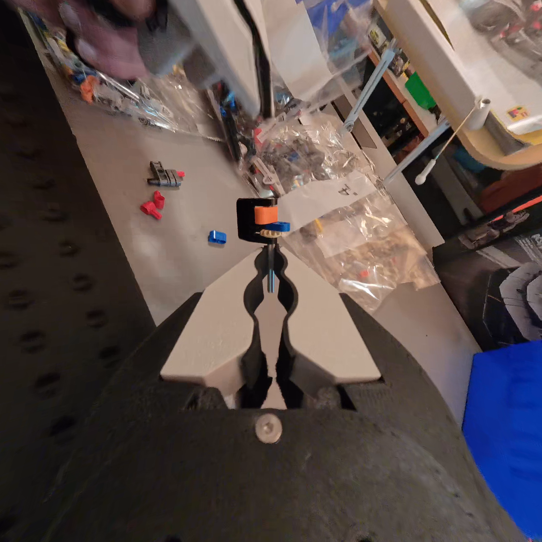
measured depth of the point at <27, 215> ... 12.2 centimetres.
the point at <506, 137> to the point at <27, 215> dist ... 41.9 centimetres.
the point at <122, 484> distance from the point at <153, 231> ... 16.7 centimetres.
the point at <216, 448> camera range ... 4.6 centimetres.
